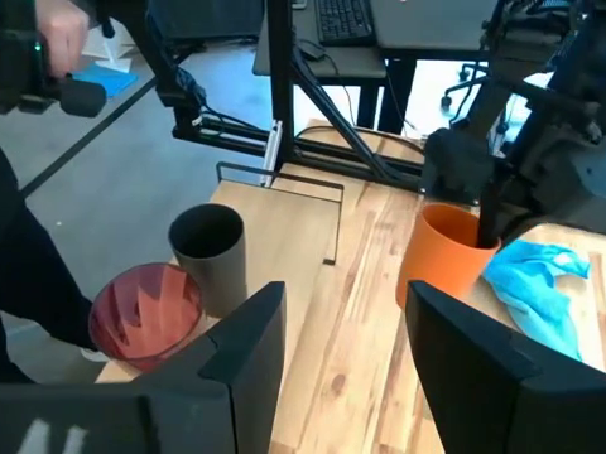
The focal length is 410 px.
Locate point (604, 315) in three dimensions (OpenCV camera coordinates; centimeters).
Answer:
(50.2, 14.9, 66.7)

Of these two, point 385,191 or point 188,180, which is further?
point 188,180

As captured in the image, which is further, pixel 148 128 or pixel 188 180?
pixel 148 128

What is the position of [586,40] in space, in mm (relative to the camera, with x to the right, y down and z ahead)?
(193, -127, 273)

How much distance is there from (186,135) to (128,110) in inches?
75.10

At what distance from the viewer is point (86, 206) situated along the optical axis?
6.675 ft

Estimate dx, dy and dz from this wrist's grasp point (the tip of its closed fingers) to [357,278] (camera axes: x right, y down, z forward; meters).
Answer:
(0.084, 0.071, 0.613)

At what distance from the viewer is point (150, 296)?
0.353 meters

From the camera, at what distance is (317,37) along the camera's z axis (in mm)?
1192

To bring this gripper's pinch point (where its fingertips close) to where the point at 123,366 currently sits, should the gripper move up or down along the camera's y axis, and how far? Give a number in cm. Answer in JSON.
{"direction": "down", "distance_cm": 9.5}

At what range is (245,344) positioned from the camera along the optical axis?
0.071 metres

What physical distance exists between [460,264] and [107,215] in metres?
1.961

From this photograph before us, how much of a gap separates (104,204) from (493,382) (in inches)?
87.65

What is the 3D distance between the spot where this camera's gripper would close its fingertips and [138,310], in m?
0.289

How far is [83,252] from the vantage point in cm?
183.9

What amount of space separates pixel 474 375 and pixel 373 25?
4.131ft

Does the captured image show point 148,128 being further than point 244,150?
Yes

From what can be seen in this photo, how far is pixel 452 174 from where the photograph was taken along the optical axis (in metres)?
0.330

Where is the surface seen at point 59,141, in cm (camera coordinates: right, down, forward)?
(-141.6, -49.7, 239.5)

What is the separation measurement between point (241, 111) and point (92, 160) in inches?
36.37

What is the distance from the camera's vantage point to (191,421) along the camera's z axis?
4.6 cm

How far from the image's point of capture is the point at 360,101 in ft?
3.923

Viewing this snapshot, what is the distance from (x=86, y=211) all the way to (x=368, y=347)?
1823 millimetres

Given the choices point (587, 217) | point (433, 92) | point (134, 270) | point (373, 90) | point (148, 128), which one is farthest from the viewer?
point (433, 92)

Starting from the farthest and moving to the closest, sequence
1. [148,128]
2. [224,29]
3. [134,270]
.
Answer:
[224,29], [148,128], [134,270]

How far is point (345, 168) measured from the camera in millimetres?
904

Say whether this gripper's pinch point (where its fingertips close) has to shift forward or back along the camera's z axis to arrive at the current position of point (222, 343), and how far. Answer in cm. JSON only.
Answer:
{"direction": "back", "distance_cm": 3.8}
